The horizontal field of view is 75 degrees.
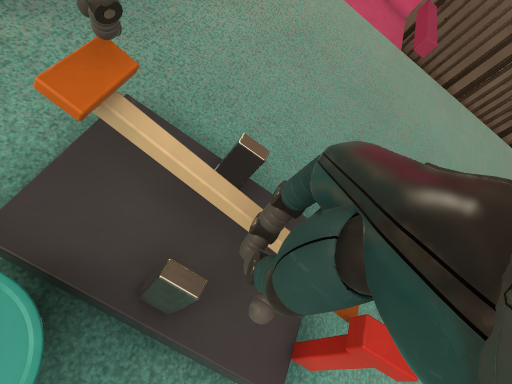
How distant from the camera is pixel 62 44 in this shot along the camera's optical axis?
35.2cm

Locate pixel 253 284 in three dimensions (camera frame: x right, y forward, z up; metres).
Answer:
(-0.001, 0.157, -0.044)

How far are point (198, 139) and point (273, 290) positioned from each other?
289mm

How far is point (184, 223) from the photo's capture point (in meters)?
0.302

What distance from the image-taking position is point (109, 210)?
0.900 feet

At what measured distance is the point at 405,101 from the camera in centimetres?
70.3

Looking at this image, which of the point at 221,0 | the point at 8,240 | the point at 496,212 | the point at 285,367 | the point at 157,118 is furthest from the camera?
the point at 221,0

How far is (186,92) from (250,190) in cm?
15.3

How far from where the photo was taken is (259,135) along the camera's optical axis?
17.26 inches

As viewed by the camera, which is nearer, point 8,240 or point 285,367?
point 8,240

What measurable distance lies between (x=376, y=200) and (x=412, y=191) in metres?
0.010

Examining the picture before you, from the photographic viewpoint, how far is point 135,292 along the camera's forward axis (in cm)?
25.6

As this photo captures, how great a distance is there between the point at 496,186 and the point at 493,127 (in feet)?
8.519

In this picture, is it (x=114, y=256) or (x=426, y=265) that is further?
(x=114, y=256)

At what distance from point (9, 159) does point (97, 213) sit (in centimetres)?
9.0

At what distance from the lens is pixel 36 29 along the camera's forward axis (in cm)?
34.5

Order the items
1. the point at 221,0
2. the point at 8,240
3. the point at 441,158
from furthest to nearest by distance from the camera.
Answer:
the point at 441,158 > the point at 221,0 > the point at 8,240

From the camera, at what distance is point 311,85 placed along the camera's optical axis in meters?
0.553

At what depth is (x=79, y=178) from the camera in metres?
0.274

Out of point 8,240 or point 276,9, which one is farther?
point 276,9

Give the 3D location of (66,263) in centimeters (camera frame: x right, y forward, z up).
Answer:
(-13.8, 24.2, -5.2)

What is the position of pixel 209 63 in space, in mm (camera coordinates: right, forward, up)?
(-63, 453, 175)

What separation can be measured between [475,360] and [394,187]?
0.131 ft
